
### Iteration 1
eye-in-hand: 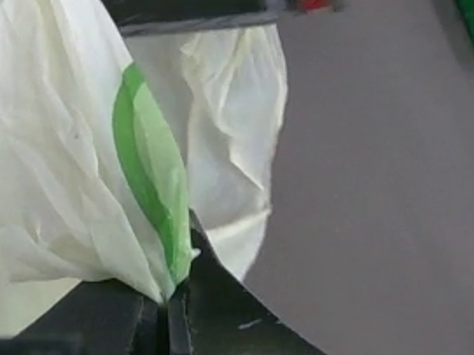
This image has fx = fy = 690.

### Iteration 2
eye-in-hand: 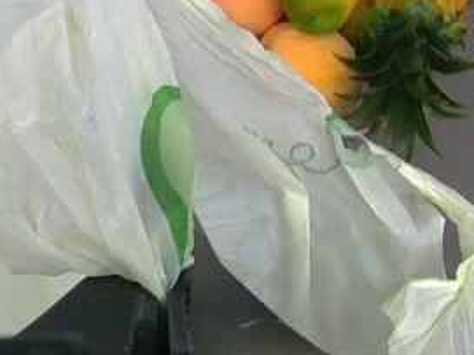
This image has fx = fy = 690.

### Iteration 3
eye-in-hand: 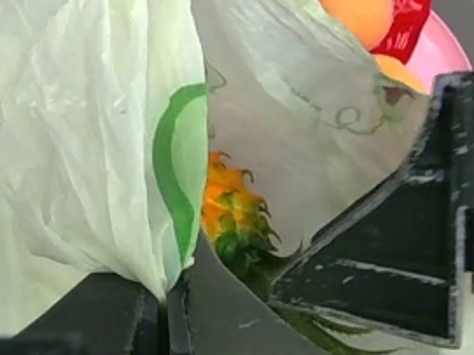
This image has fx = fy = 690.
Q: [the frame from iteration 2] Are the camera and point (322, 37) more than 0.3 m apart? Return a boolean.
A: True
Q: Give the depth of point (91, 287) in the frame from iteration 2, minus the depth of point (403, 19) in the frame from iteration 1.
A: -0.499 m.
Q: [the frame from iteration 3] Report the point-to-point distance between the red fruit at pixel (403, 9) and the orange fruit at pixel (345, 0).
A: Around 0.078 m.
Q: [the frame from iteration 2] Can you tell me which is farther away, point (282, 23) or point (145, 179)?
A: Point (282, 23).
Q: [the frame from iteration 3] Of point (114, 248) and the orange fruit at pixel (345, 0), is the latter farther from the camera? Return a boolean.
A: True
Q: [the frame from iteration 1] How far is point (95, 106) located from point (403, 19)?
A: Around 0.531 m.
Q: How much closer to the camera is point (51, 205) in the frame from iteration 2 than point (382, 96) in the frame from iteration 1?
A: 0.449 m.
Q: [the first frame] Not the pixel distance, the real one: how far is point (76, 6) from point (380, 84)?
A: Around 0.474 m.
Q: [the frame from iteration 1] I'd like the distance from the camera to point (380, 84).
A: Around 0.568 m.
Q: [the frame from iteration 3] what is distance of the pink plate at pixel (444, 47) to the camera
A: Around 0.641 m.
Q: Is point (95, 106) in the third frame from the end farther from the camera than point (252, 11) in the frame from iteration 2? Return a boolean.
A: False
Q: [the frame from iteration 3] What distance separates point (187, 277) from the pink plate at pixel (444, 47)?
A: Around 0.586 m.
